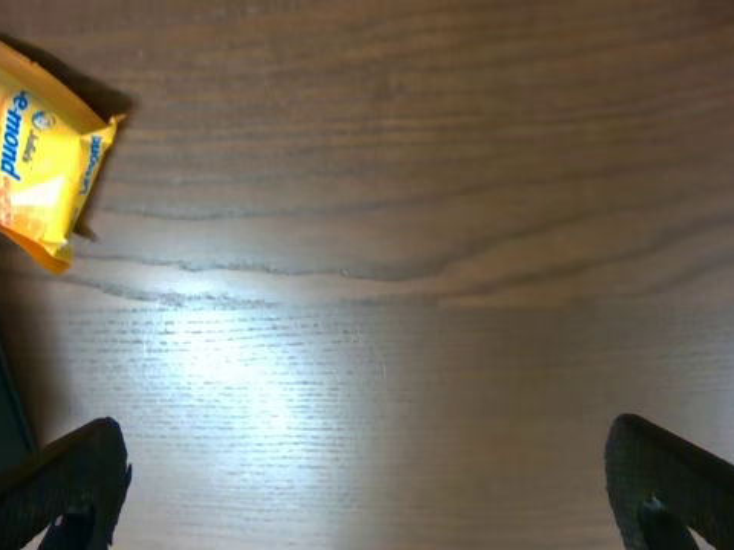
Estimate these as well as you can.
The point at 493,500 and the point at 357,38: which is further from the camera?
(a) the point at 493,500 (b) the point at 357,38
(a) the point at 493,500
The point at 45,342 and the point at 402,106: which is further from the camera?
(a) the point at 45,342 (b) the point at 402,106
(a) the point at 45,342
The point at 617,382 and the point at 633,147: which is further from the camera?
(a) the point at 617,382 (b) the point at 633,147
(a) the point at 617,382
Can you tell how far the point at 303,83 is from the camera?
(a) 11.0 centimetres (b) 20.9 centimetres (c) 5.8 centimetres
(b) 20.9 centimetres
